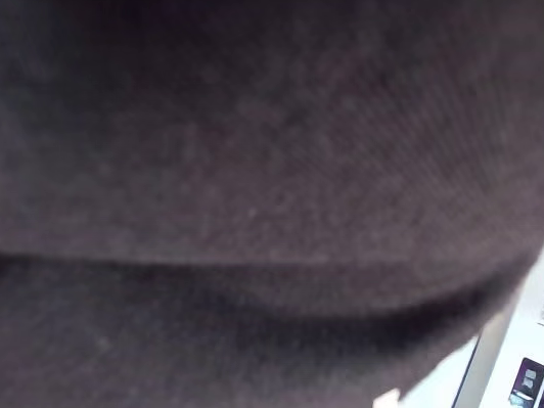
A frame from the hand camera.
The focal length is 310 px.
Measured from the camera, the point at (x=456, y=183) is 4.2 centimetres away.
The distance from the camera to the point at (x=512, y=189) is 4.1 centimetres.
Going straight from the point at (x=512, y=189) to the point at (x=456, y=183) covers 0.8 centimetres.
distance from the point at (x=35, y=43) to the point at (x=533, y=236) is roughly 9.8 centimetres
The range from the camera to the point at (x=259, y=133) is 4.1 centimetres.
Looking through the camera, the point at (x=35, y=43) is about 4.5 centimetres away.
